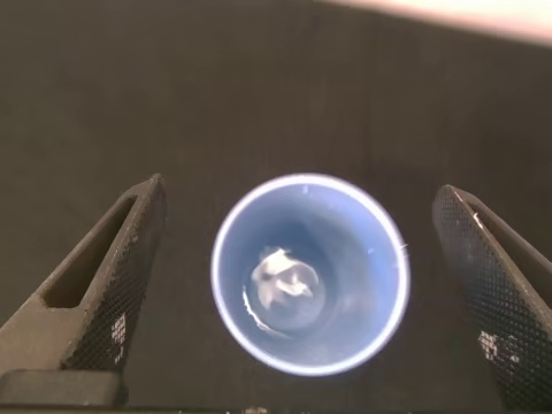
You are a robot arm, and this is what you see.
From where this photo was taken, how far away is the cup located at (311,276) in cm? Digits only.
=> 24
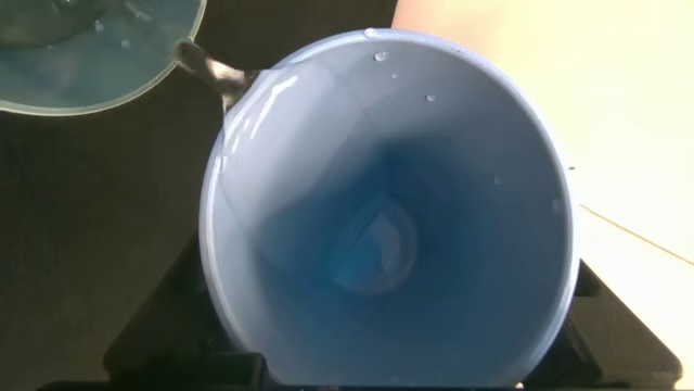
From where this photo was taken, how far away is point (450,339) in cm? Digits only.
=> 10
